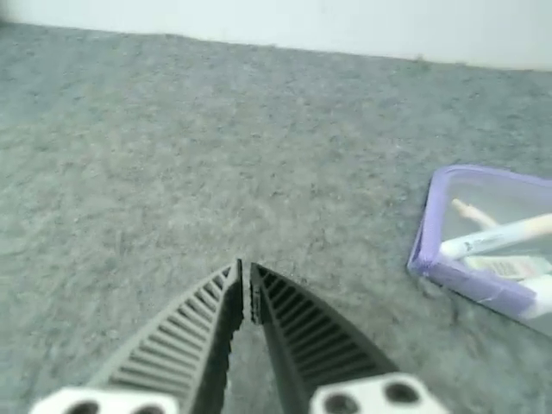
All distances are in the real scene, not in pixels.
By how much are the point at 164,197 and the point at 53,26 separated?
0.898 feet

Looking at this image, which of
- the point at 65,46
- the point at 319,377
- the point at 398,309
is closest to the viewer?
the point at 319,377

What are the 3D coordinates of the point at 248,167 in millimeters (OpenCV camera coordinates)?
(-19, -30, 290)

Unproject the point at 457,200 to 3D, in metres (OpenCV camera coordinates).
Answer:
(0.134, -0.005, 0.287)

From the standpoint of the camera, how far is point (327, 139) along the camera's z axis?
32.3cm

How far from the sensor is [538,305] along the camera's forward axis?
0.701 ft

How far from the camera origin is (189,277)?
0.223 meters

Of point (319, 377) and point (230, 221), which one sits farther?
point (230, 221)

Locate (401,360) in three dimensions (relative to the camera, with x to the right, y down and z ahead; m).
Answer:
(0.066, 0.079, 0.203)

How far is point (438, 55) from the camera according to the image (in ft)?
1.411

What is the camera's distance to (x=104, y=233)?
23.6 centimetres

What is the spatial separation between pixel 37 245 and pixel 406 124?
0.977 feet

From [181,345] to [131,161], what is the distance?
0.215 metres

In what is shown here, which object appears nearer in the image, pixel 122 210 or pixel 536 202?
pixel 122 210

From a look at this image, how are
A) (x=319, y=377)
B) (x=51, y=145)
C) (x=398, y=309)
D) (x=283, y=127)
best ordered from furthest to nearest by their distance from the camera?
(x=283, y=127) → (x=51, y=145) → (x=398, y=309) → (x=319, y=377)

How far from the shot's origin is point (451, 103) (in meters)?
0.379

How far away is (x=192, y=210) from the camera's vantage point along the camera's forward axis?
0.839ft

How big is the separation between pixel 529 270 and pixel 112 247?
255mm

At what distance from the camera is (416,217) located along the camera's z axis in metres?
0.273

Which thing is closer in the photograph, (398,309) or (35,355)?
(35,355)

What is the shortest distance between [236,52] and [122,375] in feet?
1.242

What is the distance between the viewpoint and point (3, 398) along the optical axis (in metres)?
0.171

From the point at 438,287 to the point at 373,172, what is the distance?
0.335ft
